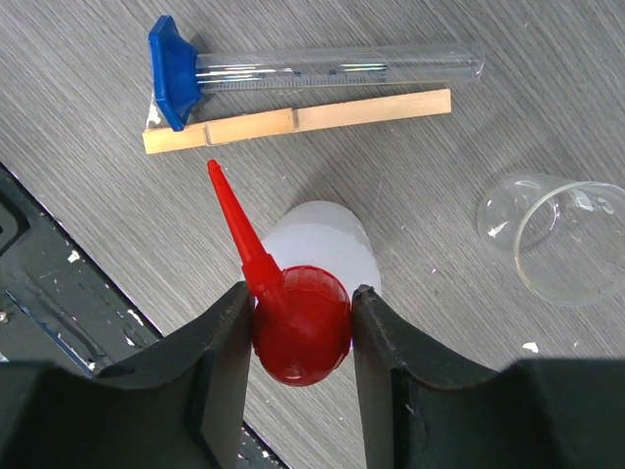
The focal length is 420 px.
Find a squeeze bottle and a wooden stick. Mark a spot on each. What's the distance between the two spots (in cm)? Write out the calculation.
Squeeze bottle: at (307, 268), depth ~ 14.3 cm
Wooden stick: at (284, 121), depth ~ 23.4 cm
Gap across the image ~ 7.6 cm
Depth gap = 23.4 - 14.3 = 9.1 cm
Straight-line distance = sqrt(gap across the image**2 + depth gap**2) = sqrt(7.6**2 + 9.1**2) = 11.9 cm
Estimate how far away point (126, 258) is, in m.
0.28
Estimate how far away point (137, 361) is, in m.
0.08
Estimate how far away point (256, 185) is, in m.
0.26
